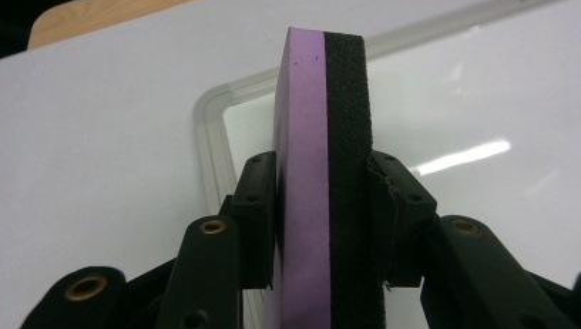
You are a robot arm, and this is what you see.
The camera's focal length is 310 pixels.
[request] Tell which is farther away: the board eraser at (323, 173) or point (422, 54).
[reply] point (422, 54)
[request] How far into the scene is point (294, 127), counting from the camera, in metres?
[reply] 0.091
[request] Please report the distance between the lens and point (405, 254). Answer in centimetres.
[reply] 7.3
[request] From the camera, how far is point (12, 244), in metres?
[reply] 0.175
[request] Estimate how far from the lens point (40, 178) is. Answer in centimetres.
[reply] 19.3
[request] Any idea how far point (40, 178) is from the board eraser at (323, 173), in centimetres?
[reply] 19.9
